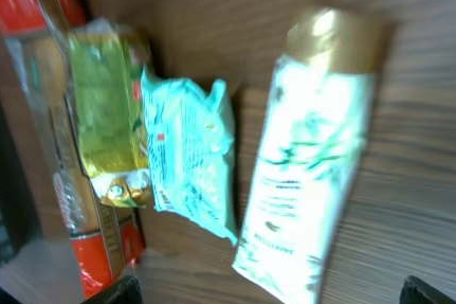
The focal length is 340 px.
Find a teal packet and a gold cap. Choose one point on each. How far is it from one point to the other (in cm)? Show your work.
Teal packet: pixel (188, 115), depth ≈ 24.1 cm
Gold cap: pixel (336, 37), depth ≈ 16.0 cm
Difference across the image ≈ 9.1 cm
Depth difference = 24.1 − 16.0 = 8.1 cm
Total distance = √(difference across the image² + depth difference²) = √(9.1² + 8.1²) = 12.2 cm
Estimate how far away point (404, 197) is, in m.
0.203
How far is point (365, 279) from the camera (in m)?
0.233
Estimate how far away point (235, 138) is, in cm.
26.1
